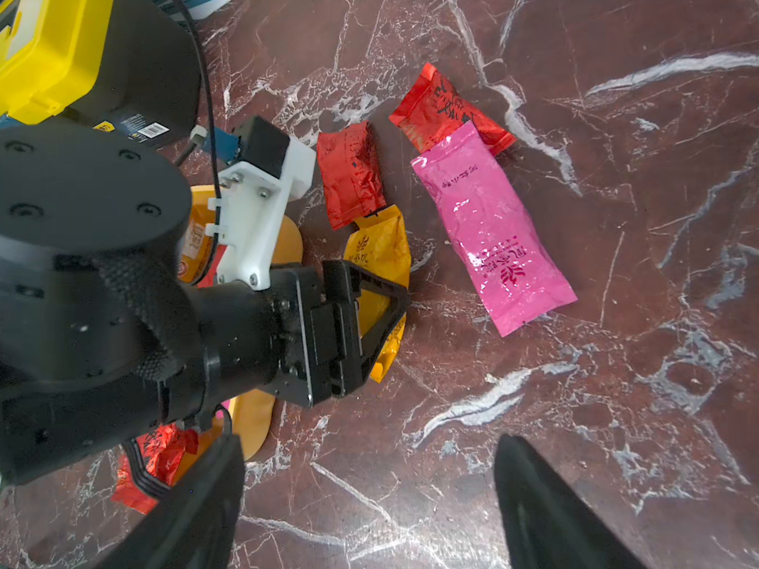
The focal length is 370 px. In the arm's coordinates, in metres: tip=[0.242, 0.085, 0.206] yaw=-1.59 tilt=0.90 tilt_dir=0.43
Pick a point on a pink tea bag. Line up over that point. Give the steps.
Pink tea bag: at (491, 236)
Where the gripper would land: (503, 403)
Offset right in the image: about 0.010 m, ignoring height (the point only appears left of the landing spot because of the viewpoint)
Offset up in the image: about 0.102 m
Image right, in the arm's axes = (cos(yaw), sin(yaw)) = (cos(-1.59), sin(-1.59)) = (-0.019, -1.000)
Image up, in the arm's axes = (-sin(yaw), cos(yaw)) = (1.000, -0.019)
Move = offset right * image right + offset up * image up = 0.010 * (-0.019, -1.000) + 0.102 * (1.000, -0.019) = (0.102, -0.012) m
Target = tip + move = (0.242, 0.085) + (0.102, -0.012) = (0.344, 0.073) m
Distance to move = sqrt(0.102^2 + (-0.012)^2) = 0.103 m
Lined up already (within 0.02 m)? 0.103 >= 0.02, so no
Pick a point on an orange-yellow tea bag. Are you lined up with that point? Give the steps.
Orange-yellow tea bag: at (376, 247)
Where the gripper would land: (503, 403)
Offset right in the image: about -0.069 m
Offset up in the image: about 0.101 m
Image right, in the arm's axes = (cos(yaw), sin(yaw)) = (cos(-1.59), sin(-1.59)) = (-0.019, -1.000)
Image up, in the arm's axes = (-sin(yaw), cos(yaw)) = (1.000, -0.019)
Move = offset right * image right + offset up * image up = -0.069 * (-0.019, -1.000) + 0.101 * (1.000, -0.019) = (0.102, 0.067) m
Target = tip + move = (0.242, 0.085) + (0.102, 0.067) = (0.344, 0.152) m
Distance to move = sqrt(0.102^2 + 0.067^2) = 0.122 m
Lined up (within 0.02 m)? 0.122 >= 0.02, so no
